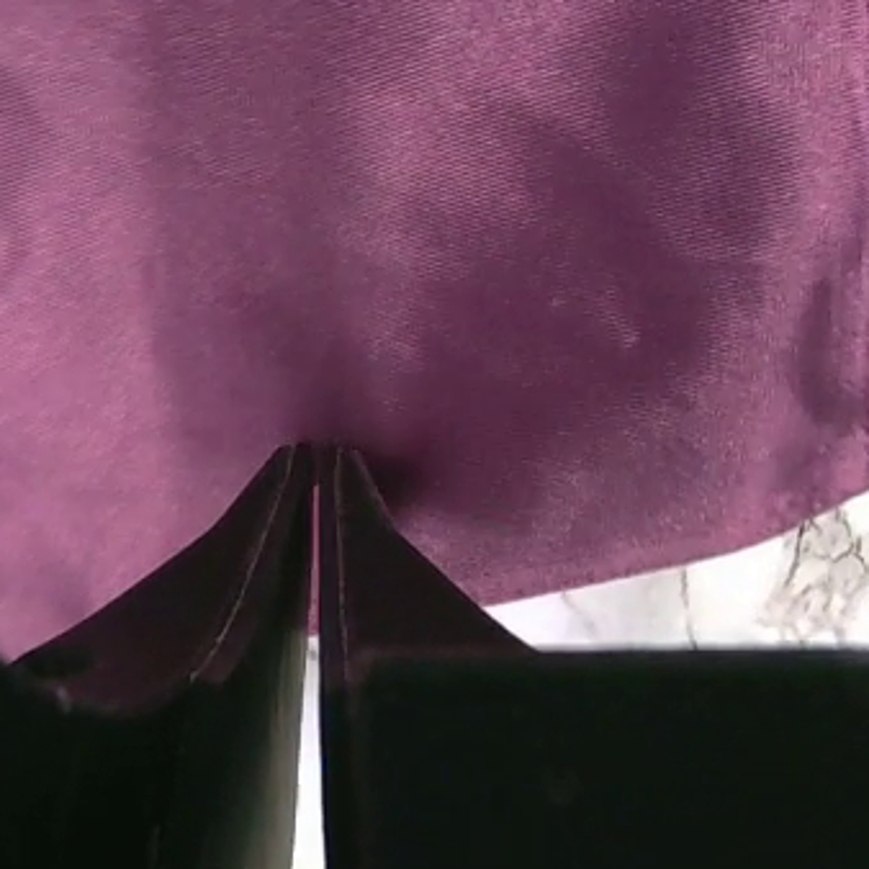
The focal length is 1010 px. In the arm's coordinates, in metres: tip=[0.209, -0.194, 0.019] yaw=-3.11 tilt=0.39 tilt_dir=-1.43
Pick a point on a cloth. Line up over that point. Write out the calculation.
Cloth: at (57, 114)
Going straight down, the gripper lands at: (311, 463)
Gap right in the picture ≈ -0.031 m
Gap up in the picture ≈ 0.053 m
Picture right, in the arm's axes = (cos(yaw), sin(yaw)) = (cos(-3.11), sin(-3.11)) = (-1.000, -0.032)
Picture up, in the arm's axes = (-sin(yaw), cos(yaw)) = (0.032, -1.000)
Move = gap right * picture right + gap up * picture up = -0.031 * (-1.000, -0.032) + 0.053 * (0.032, -1.000) = (0.033, -0.052) m
Target = tip + move = (0.209, -0.194) + (0.033, -0.052) = (0.242, -0.246) m
Length of the move = sqrt(0.033^2 + (-0.052)^2) = 0.062 m
Already lined up (within 0.02 m)? 0.062 >= 0.02, so no
